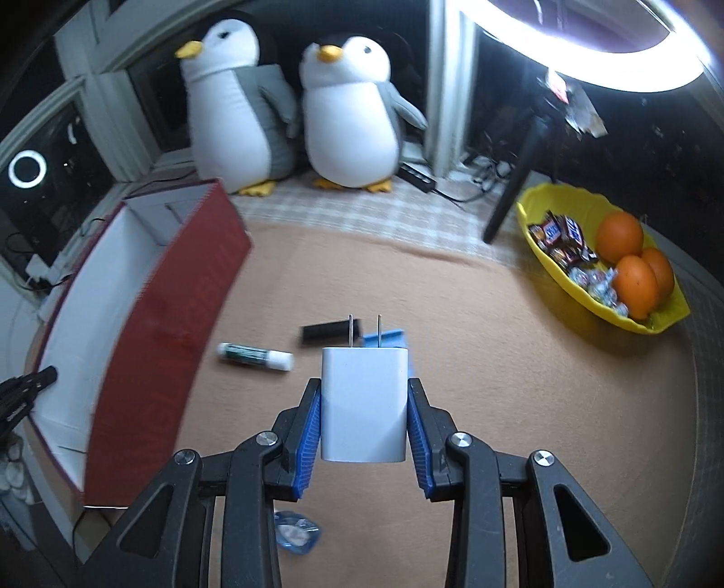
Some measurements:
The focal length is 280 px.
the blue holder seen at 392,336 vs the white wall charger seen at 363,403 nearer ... the white wall charger
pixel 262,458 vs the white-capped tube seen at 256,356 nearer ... pixel 262,458
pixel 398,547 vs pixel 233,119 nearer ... pixel 398,547
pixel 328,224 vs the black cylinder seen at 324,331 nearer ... the black cylinder seen at 324,331
